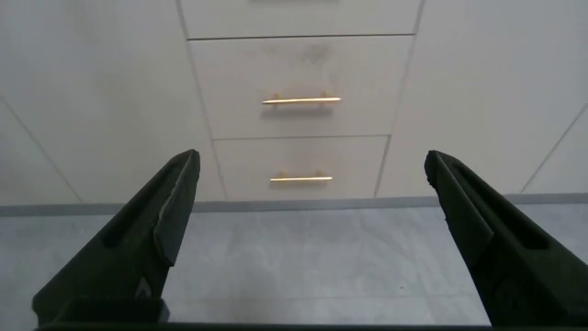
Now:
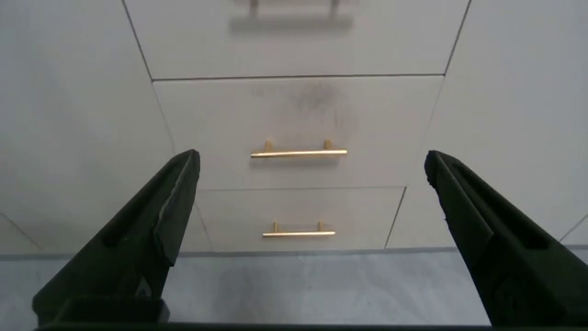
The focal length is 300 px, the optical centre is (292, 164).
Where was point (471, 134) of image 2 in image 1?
[439, 87]
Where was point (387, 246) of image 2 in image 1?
[376, 196]
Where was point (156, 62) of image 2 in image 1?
[192, 24]
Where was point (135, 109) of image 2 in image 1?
[173, 64]
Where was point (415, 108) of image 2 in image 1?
[392, 62]
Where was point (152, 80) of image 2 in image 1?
[187, 40]
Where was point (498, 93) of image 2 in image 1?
[457, 50]
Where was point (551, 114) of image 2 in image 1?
[501, 69]
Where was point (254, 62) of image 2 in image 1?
[267, 23]
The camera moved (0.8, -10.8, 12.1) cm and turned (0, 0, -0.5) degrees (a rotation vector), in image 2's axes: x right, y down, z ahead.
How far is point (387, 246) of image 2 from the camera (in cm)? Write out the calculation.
Same point in image 1: (376, 196)
Lens distortion: small
Without the rotation = (376, 196) rotated by (0, 0, 0.5) degrees = (376, 197)
Disparity in y = 197 - 246 = -49 px
Pixels from centre = 197 - 164 = 33 px
Depth = (focal length × move down - pixels from centre × move ahead) / disparity = (300 × (-10.8) - 33 × 12.1) / (-49) = (-3240 - 399.3) / (-49) = -3639.3 / (-49) = 74.3 cm
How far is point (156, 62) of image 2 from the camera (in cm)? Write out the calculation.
Same point in image 1: (192, 24)
Lens distortion: small
Without the rotation = (192, 24) rotated by (0, 0, 0.5) degrees = (193, 23)
Disparity in y = 23 - 62 = -39 px
Pixels from centre = 23 - 164 = -141 px
Depth = (focal length × move down - pixels from centre × move ahead) / disparity = (300 × (-10.8) - (-141) × 12.1) / (-39) = (-3240 - (-1706.1)) / (-39) = -1533.9 / (-39) = 39.3 cm
